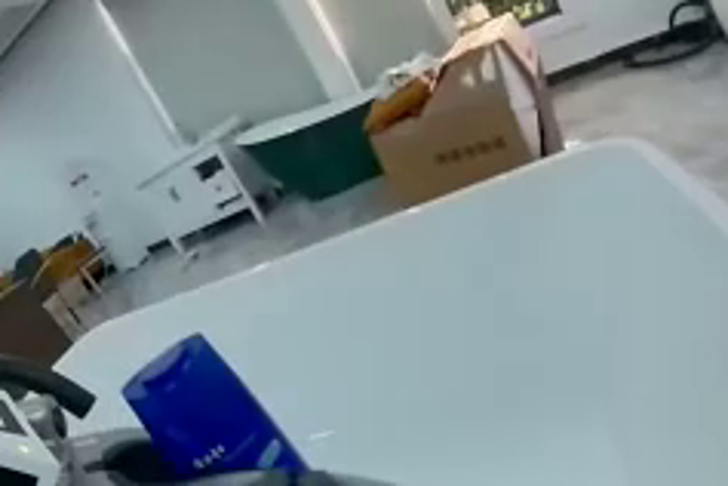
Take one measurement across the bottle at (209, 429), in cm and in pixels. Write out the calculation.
Real size ≈ 5.4 cm
Opposite edges: (168, 462), (252, 396)
Size in pixels = √((252 − 168)² + (462 − 396)²) = 107 px
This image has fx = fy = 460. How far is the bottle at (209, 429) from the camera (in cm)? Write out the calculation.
Distance from the camera = focal length × real size / size in pixels = 460 × 5.4 / 107 = 23.2 cm
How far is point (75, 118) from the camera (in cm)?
435.1
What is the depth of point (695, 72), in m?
2.052
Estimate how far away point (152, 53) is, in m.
3.966
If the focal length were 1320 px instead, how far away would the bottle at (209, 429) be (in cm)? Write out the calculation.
Distance from the camera = focal length × real size / size in pixels = 1320 × 5.4 / 107 = 66.6 cm
